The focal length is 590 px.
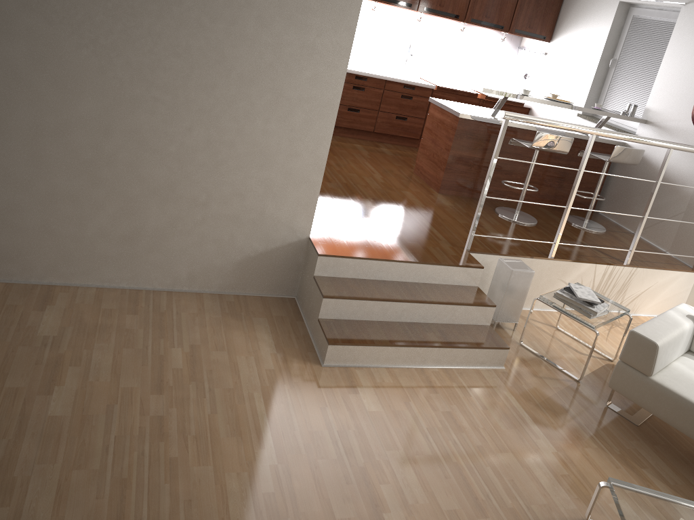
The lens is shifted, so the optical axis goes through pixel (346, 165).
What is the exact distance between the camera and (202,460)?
2.52m

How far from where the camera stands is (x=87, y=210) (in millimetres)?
3449

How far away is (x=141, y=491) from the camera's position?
231 cm

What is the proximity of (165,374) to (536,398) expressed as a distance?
6.99ft

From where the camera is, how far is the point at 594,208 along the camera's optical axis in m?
6.21

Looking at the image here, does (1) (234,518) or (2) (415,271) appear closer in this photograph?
(1) (234,518)

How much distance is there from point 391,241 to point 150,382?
1870 mm

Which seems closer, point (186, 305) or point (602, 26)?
point (186, 305)

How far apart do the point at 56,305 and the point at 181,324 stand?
70 cm

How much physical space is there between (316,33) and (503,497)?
2.59m

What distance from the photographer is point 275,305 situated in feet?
12.7

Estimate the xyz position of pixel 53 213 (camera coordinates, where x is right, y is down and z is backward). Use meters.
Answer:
(-1.68, 0.28, -3.40)

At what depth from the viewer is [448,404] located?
129 inches

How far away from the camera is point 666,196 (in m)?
5.50

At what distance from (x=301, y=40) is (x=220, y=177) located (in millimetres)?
955

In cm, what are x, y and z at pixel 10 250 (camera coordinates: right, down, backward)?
(-193, 49, -340)

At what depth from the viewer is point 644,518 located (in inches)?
95.4

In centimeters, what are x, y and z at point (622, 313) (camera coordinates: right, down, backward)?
(186, 100, -400)

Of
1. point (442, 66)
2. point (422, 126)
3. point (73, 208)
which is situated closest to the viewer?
point (73, 208)

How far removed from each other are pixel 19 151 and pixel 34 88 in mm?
366

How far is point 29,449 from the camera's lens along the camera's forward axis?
2376 millimetres

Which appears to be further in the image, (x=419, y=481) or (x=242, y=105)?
(x=242, y=105)

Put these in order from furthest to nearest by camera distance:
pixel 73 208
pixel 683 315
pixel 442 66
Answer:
pixel 442 66 → pixel 683 315 → pixel 73 208
